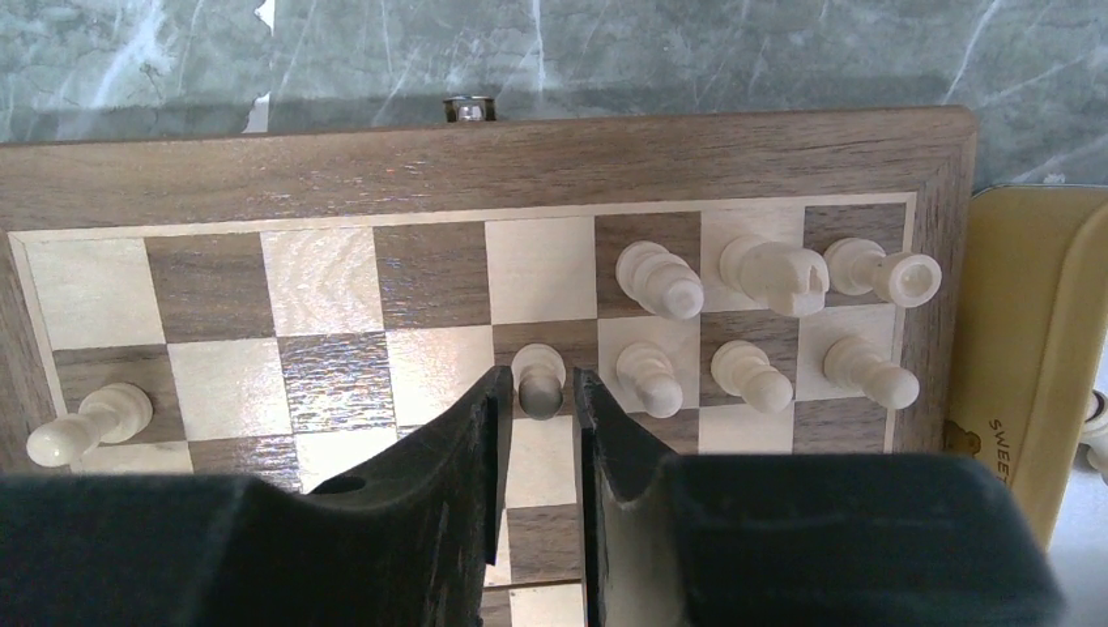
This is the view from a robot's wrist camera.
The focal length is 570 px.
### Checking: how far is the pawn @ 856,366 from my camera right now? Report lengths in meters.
0.164 meters

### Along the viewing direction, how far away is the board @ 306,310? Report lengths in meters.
0.160 meters

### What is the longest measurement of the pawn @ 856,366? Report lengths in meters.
0.028 meters

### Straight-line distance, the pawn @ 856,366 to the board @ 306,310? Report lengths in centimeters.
15.9 centimeters

